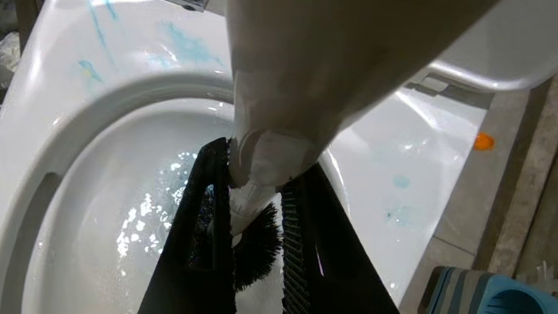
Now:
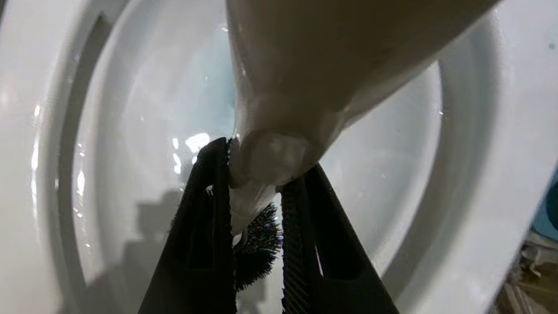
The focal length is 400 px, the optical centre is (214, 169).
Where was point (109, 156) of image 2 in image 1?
[61, 272]
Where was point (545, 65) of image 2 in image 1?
[384, 229]
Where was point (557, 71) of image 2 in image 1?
[394, 235]
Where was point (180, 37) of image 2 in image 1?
[128, 174]
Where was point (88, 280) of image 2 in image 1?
out of view
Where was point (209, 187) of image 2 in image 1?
on the gripper
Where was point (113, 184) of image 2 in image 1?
[62, 294]
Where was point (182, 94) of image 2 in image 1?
[132, 215]
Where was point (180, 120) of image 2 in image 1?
[129, 237]
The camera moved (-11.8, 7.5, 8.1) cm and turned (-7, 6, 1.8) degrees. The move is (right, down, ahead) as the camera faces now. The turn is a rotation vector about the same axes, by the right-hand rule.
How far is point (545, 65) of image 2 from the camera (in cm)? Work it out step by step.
In image 1: (384, 229)
Lens distortion: too large to triangulate
Depth by eye ≈ 26.6 cm
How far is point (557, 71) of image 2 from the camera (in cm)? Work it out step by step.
In image 1: (394, 235)
Lens distortion: too large to triangulate
Depth by eye ≈ 26.6 cm
